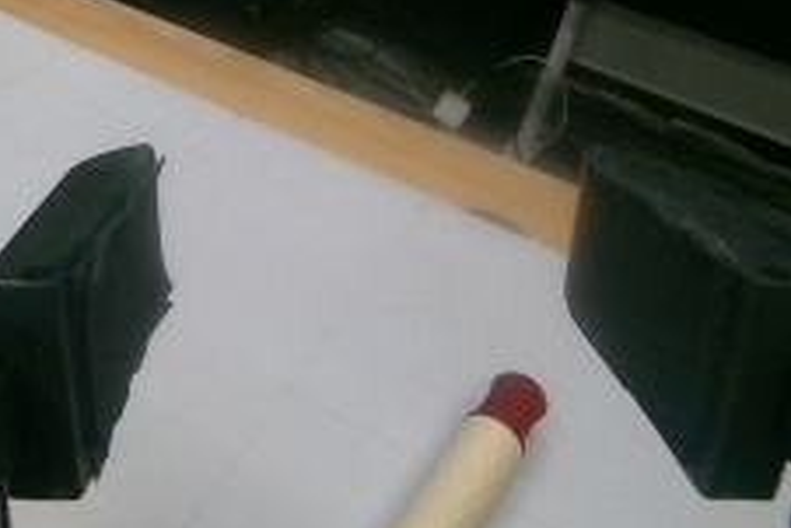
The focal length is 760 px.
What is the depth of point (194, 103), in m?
0.44
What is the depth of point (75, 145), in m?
0.39
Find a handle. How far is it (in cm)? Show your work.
Location: (453, 484)
Endpoints: (424, 476), (485, 516)
Apparent size = √((485 − 424)² + (516 − 476)²) = 73 px
Real size ≈ 2.2 cm
Distance from the camera = focal length × real size / apparent size = 760 × 2.2 / 73 = 22.9 cm
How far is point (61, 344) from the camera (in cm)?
6.9
